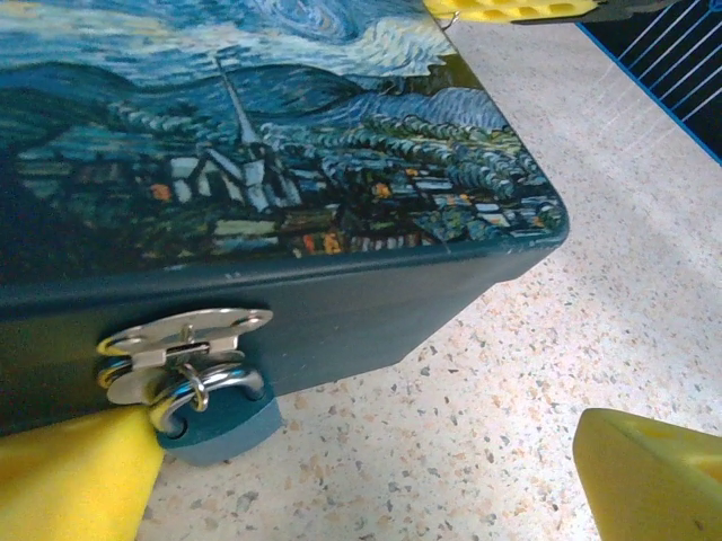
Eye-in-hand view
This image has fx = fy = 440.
**Question:** Suppose the picture is drawn on a screen starting at its bottom row. Which shows up first, the hasp at (181, 337) or the padlock at (222, 423)?
**Answer:** the padlock

**Question:** Between saying the hasp at (181, 337) is on the photo's right and saying it is on the photo's left, which is the mistake, the second or the first?
**Answer:** the first

**Question:** Was the camera aimed too far right to have the hasp at (181, 337) centred?
**Answer:** yes

